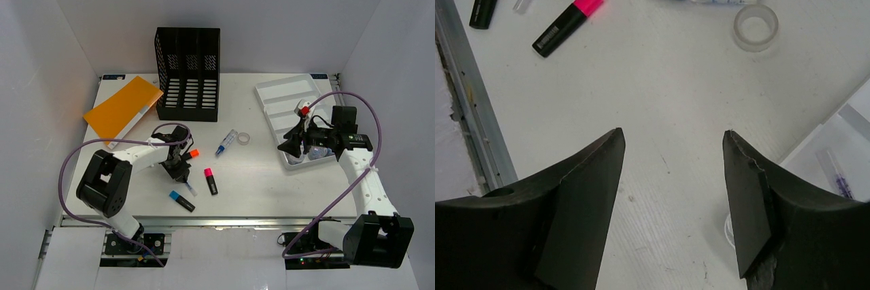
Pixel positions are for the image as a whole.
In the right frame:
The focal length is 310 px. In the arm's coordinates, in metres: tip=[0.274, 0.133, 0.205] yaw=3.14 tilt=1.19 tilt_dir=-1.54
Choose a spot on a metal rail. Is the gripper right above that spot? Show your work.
Metal rail: at (470, 123)
Where the gripper would land: (696, 172)
Gap right in the picture ≈ -0.276 m
Gap up in the picture ≈ 0.059 m
Picture right, in the arm's axes = (cos(yaw), sin(yaw)) = (cos(3.14), sin(3.14)) = (-1.000, 0.002)
Picture up, in the arm's axes = (-sin(yaw), cos(yaw)) = (-0.002, -1.000)
Move = gap right × picture right + gap up × picture up = -0.276 × (-1.000, 0.002) + 0.059 × (-0.002, -1.000) = (0.276, -0.060) m
Goal = tip + move = (0.274, 0.133) + (0.276, -0.060) = (0.550, 0.073) m
Distance to move = √(0.276² + (-0.060)²) = 0.282 m
Lined up (within 0.02 m)? 0.282 ≥ 0.02, so no
